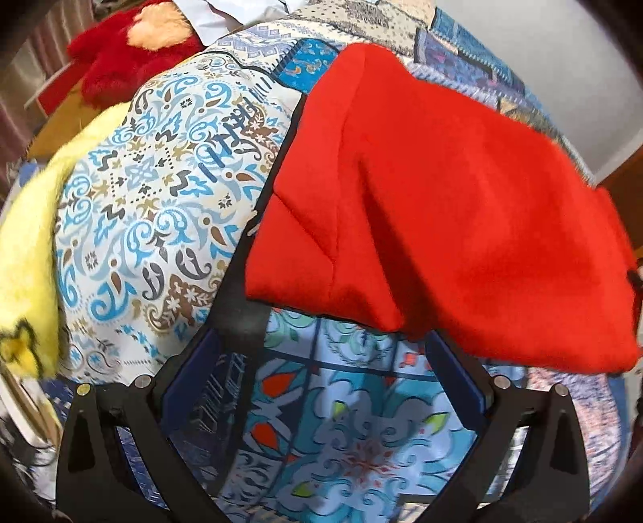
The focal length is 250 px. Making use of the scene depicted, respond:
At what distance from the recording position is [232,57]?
14.7cm

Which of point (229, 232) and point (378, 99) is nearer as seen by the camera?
point (229, 232)

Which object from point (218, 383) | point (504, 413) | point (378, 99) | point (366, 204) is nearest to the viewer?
point (504, 413)

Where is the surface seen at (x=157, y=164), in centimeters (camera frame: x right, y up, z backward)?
(-8.6, 5.0, -10.2)

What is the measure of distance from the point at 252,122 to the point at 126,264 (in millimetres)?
107

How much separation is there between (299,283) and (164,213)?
0.254 ft

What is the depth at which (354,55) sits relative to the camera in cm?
18.2

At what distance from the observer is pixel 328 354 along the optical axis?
0.143 metres

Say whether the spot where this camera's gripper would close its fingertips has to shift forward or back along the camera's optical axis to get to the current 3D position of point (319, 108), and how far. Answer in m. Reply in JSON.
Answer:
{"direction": "forward", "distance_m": 0.022}

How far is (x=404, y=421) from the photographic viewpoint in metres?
0.129

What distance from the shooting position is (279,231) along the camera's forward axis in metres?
0.129

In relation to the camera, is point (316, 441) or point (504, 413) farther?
point (316, 441)

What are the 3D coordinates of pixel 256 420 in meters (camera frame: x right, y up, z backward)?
(-0.038, -0.093, -0.118)

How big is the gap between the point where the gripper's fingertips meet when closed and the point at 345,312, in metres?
0.017

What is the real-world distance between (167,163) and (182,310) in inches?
2.99

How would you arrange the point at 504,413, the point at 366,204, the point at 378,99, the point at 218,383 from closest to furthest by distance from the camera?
the point at 504,413 < the point at 218,383 < the point at 366,204 < the point at 378,99

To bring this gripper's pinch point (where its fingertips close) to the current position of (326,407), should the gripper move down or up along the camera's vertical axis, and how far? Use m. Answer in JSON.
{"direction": "down", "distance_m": 0.056}

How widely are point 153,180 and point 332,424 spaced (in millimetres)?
173

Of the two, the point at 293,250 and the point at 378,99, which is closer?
the point at 293,250

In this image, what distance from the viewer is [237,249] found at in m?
0.121

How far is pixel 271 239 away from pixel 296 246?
14 mm

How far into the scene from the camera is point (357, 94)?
0.164 meters

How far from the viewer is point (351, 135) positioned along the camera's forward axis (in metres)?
0.149

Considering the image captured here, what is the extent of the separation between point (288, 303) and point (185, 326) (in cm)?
5.6

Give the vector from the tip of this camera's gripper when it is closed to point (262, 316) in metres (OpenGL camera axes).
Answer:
(-0.033, 0.003, -0.002)

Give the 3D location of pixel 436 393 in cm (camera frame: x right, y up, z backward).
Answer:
(7.7, -8.9, -13.5)

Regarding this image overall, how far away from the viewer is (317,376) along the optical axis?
136 millimetres
